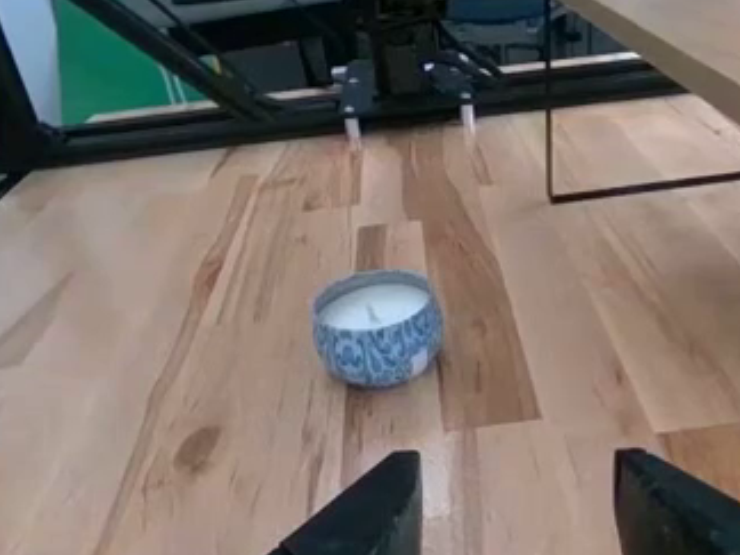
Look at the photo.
After a 40 cm push forward along its pointing axis, is the end effector still shy of the blue patterned cup at pixel (377, 309)? Return a boolean.
Answer: False
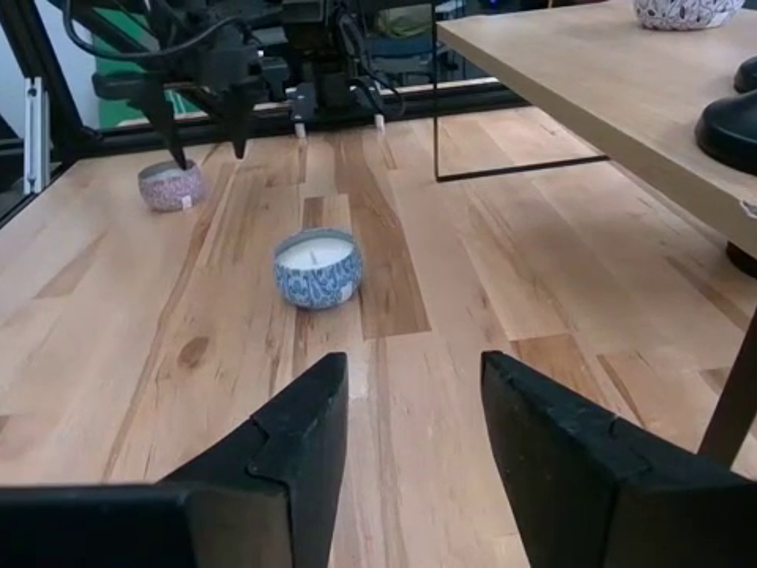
After a 10 cm push forward along its pointing axis, is the end effector still shy of the blue patterned cup at pixel (317, 257)? Return a boolean.
Answer: True
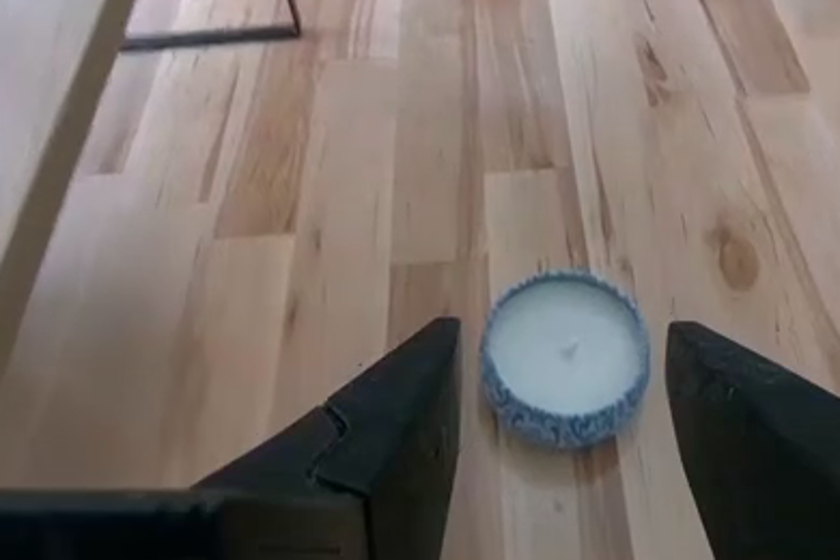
After a 20 cm push forward along its pointing axis, is the end effector still shy of the white candle at pixel (565, 326)? Return a boolean.
Answer: False
